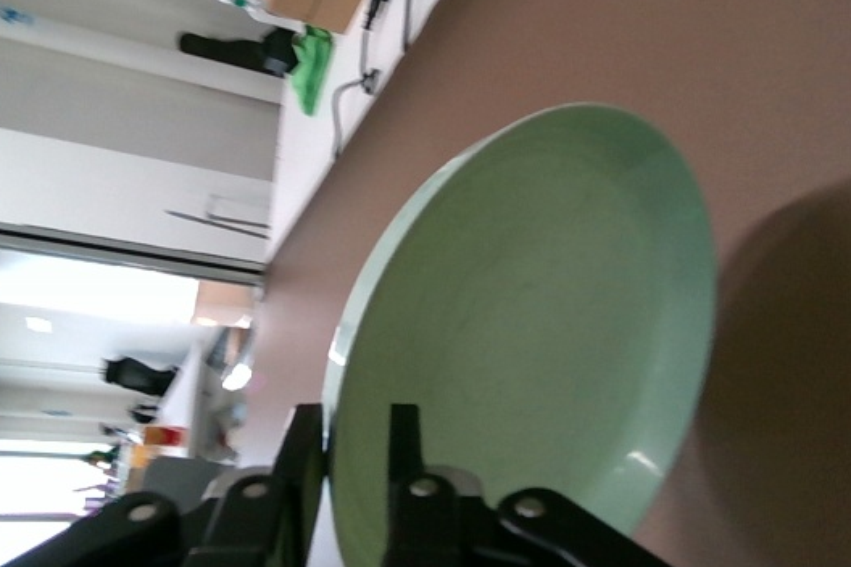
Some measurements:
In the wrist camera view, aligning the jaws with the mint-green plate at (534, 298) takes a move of 55mm to the right and 29mm up.
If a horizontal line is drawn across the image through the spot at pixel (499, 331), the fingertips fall below it.
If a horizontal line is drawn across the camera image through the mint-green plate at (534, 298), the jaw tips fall below it.
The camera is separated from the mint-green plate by 200mm.
